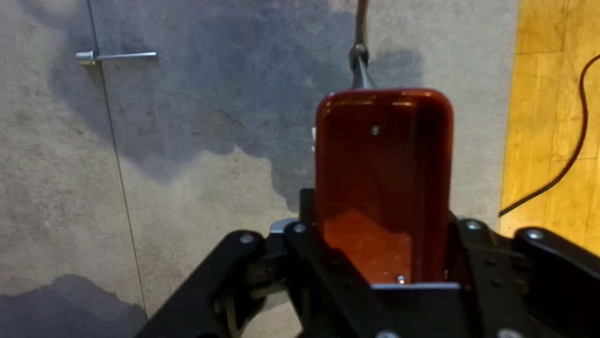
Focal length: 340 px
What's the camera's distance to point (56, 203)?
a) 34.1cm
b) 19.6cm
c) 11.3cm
b

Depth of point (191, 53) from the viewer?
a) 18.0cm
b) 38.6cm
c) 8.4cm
a

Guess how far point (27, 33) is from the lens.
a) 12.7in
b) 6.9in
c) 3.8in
b

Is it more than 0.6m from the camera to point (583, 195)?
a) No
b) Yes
b

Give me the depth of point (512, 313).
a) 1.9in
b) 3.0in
b

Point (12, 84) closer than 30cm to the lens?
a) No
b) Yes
b

